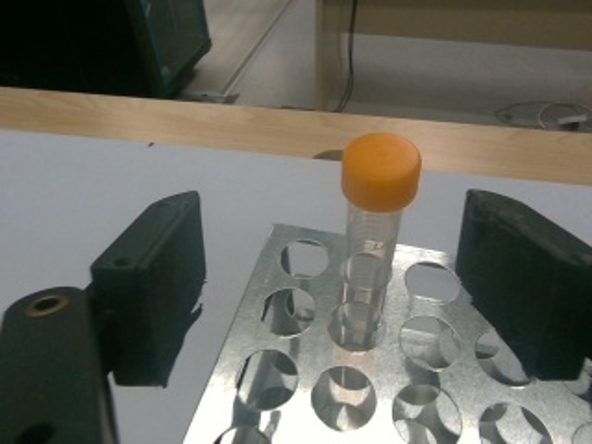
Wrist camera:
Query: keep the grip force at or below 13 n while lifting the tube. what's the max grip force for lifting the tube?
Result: 13 n
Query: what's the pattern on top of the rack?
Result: rows of round holes
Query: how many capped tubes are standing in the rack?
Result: just one
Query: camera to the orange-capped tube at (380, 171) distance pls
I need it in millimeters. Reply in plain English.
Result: Approximately 101 millimeters.
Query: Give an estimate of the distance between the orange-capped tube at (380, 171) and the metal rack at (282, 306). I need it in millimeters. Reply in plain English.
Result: Roughly 63 millimeters in a straight line.
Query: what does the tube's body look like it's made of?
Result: clear plastic
